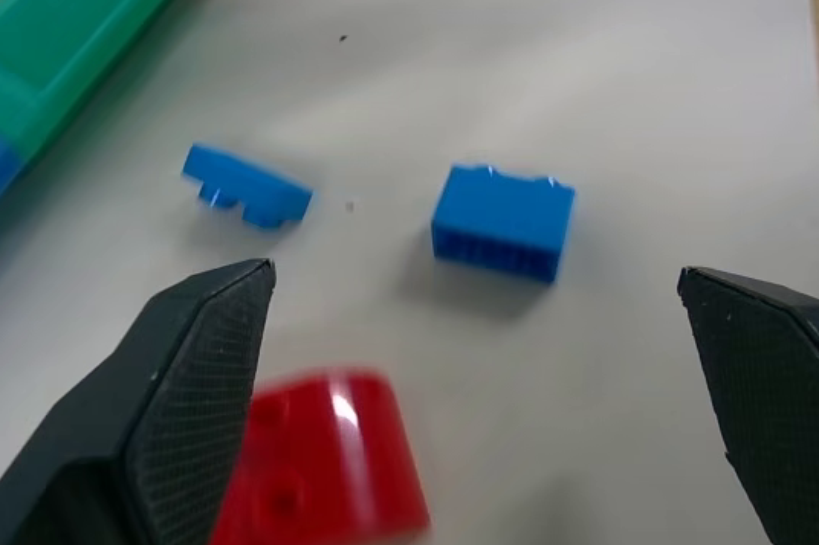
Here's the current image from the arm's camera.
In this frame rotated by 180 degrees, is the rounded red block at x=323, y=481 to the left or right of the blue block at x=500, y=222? right
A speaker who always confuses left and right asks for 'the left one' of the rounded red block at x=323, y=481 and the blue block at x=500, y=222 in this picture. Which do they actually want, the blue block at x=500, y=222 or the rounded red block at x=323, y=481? the blue block
